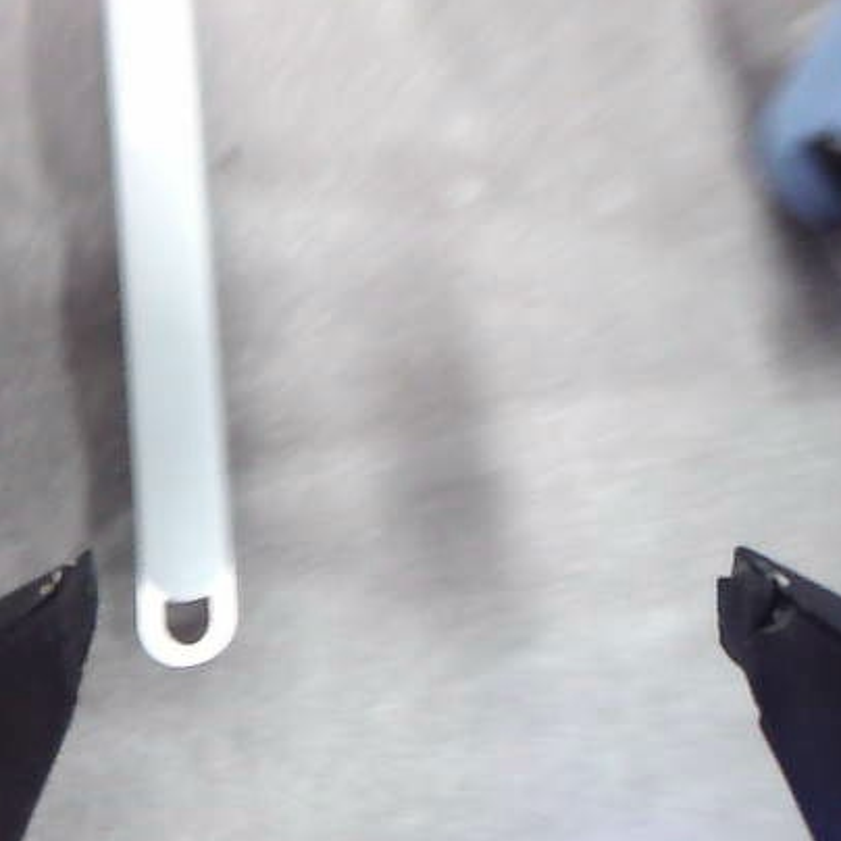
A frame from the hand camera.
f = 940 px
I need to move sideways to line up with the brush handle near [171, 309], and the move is 5.4 cm left.
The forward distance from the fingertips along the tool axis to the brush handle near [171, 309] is 9.1 cm.
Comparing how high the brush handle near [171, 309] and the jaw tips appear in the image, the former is higher.
